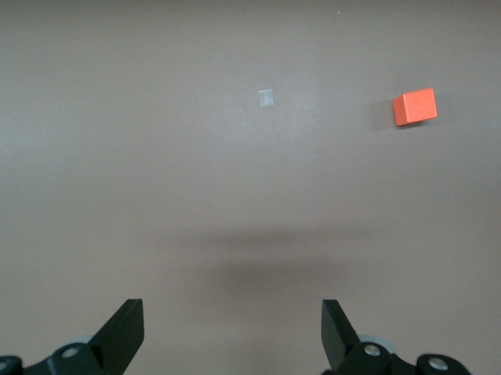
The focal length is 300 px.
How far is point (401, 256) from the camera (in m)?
0.566
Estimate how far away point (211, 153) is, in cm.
57.2
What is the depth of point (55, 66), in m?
0.576
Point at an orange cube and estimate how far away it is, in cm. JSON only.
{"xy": [415, 105], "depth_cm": 50.1}
